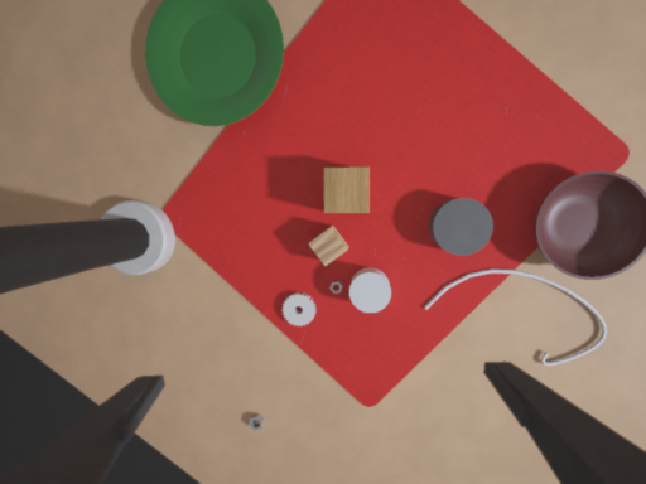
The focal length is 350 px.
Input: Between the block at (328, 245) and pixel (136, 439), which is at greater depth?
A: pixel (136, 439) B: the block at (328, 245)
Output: A
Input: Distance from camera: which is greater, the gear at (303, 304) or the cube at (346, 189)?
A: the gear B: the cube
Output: A
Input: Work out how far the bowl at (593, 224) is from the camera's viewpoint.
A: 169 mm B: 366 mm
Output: B
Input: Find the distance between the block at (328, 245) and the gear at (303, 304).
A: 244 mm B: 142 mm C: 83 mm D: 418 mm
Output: C
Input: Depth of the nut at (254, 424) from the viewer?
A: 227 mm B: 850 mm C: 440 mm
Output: C
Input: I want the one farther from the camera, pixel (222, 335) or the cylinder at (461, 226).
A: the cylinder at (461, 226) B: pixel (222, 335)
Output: B
